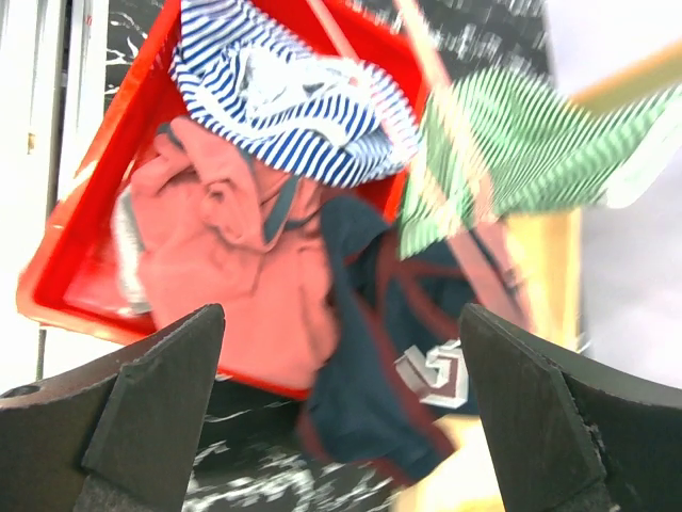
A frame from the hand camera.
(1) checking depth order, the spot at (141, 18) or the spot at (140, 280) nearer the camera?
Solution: The spot at (140, 280)
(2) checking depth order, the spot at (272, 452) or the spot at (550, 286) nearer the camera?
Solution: The spot at (272, 452)
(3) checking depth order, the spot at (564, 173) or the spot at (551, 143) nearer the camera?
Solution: The spot at (564, 173)
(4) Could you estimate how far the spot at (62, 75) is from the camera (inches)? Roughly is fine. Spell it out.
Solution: Sixteen inches
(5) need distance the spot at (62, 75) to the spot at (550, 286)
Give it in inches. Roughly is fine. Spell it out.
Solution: Twenty-seven inches
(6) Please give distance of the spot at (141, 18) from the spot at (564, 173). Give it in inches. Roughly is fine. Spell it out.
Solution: Nineteen inches
